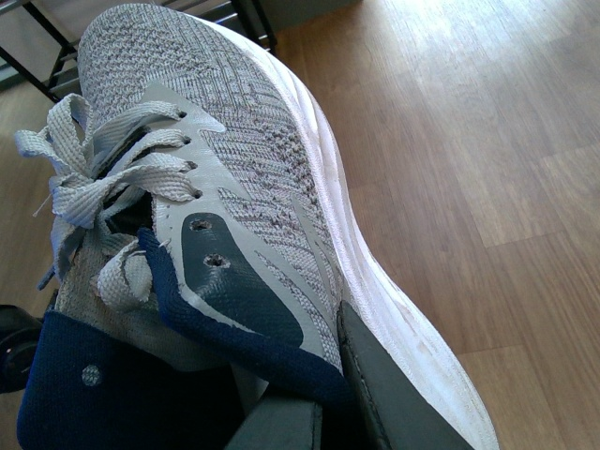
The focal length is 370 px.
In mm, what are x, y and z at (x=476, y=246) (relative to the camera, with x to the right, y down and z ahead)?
(277, 26, 584)

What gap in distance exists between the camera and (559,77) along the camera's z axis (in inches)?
26.81

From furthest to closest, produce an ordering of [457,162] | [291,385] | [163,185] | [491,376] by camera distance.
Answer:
[457,162], [491,376], [163,185], [291,385]

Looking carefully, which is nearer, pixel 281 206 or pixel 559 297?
pixel 281 206

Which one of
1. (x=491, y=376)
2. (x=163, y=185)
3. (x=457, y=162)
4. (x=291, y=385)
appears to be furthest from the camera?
(x=457, y=162)

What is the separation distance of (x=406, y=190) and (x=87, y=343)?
63.0 cm

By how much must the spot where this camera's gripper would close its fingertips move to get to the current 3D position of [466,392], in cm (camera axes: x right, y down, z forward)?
(4.7, 3.2, 2.3)

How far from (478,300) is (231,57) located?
1.728 ft

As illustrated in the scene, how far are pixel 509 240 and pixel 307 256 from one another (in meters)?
0.581

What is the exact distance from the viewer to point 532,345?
19.75 inches

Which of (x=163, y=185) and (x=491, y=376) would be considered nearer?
(x=163, y=185)

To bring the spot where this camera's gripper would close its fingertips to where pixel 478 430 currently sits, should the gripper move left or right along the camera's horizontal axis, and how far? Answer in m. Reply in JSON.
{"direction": "right", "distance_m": 0.047}

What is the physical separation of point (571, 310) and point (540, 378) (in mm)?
104

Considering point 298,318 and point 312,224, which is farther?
point 312,224

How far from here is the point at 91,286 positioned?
0.097 m

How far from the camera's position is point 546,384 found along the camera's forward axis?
477 mm

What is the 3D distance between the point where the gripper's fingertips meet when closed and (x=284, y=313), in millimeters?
31

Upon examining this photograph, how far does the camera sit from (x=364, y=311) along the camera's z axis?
0.119m

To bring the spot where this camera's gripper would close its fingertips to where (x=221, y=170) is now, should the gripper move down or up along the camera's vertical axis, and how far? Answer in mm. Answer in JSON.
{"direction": "up", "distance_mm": 38}

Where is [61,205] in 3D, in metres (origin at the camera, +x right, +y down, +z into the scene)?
(-0.062, -0.006, 0.096)

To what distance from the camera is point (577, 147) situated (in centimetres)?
60.6

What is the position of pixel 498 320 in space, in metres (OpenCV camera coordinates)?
(0.282, 0.129, 0.528)

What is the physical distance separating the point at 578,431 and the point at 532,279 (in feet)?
0.635

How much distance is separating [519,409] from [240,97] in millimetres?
536

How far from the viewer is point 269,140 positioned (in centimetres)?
11.9

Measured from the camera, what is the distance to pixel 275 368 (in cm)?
6.3

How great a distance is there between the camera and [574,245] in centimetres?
54.1
